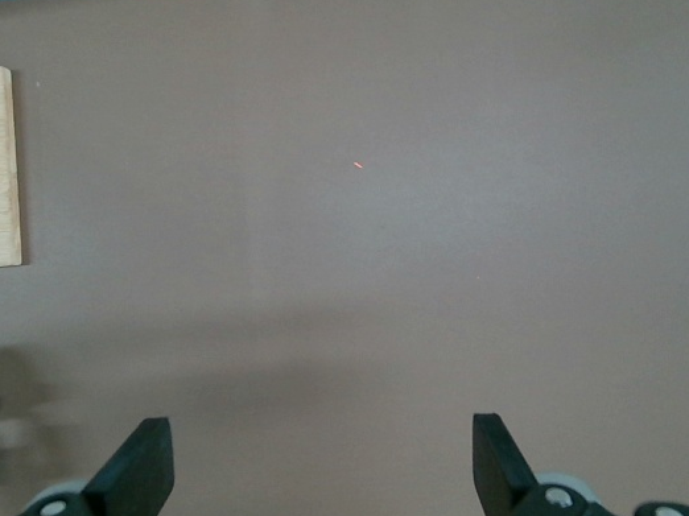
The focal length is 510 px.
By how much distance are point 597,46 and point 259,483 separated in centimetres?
66.3

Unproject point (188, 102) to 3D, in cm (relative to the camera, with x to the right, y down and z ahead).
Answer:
(-18.9, -18.8, 61.3)

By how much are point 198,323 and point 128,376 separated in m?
0.106

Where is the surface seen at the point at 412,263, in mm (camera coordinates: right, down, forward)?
(81, 6, 608)

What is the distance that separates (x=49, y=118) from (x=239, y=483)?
0.498 meters

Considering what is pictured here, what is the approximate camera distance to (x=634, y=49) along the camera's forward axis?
0.593 metres

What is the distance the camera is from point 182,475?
0.623m

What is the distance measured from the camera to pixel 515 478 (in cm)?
11.5

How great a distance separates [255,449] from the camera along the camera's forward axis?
2.031 ft

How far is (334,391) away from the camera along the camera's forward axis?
0.614 meters

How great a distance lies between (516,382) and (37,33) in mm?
717

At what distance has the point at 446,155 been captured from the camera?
0.604 m

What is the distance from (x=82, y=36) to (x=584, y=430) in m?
0.770

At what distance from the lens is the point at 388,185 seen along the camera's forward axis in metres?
0.607

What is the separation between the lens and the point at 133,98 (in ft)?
2.019

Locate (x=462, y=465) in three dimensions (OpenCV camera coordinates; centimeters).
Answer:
(14.0, 24.6, 61.1)

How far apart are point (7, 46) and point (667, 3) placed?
31.67 inches

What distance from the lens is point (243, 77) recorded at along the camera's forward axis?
2.002 ft
